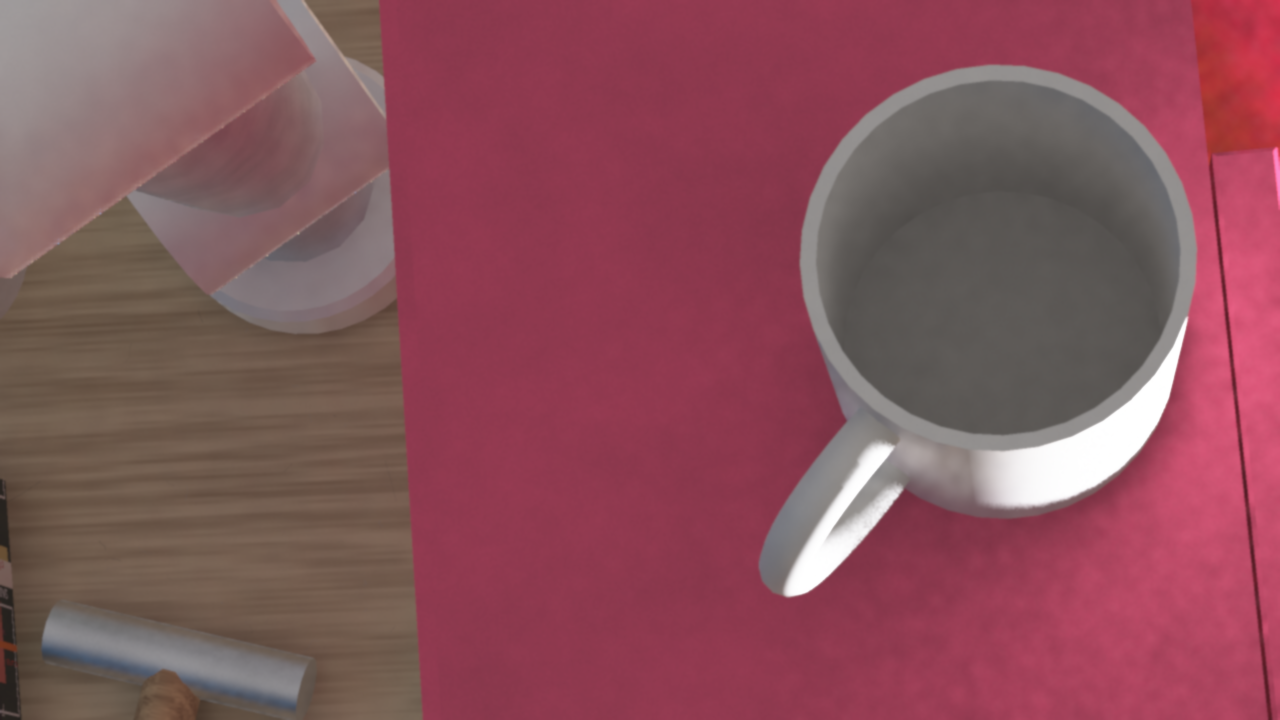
Report the depth value at the hammer near 178,664. Reply in plain English. Relative to the camera, the hammer near 178,664 sits at a depth of 4.5 ft.
how much further back is pixel 171,451 compared to the mug near 985,306
Reply in plain English. With the mug near 985,306 set to zero depth, pixel 171,451 sits at 2.3 ft.
Which one is farther, camera-wise: pixel 293,680 or pixel 1189,344? Reply in plain English. As for pixel 293,680 and pixel 1189,344, the farther away is pixel 293,680.
Camera-to-pixel 331,161 range? Reply in plain English. The depth of pixel 331,161 is 4.2 ft.
